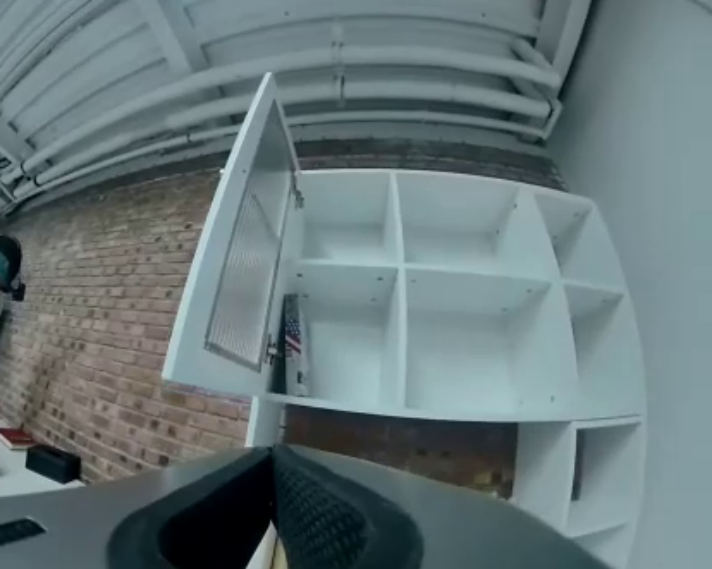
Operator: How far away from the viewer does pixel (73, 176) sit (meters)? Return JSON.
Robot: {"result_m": 1.078}
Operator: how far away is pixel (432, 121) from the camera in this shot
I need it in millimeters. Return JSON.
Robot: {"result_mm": 1261}
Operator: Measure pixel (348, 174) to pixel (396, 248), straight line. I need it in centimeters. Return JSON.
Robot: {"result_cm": 28.9}
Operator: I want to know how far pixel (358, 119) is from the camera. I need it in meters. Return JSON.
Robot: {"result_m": 1.227}
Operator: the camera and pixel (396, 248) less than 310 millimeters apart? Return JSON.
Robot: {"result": false}
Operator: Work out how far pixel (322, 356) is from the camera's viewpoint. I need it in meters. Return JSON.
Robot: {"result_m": 0.729}
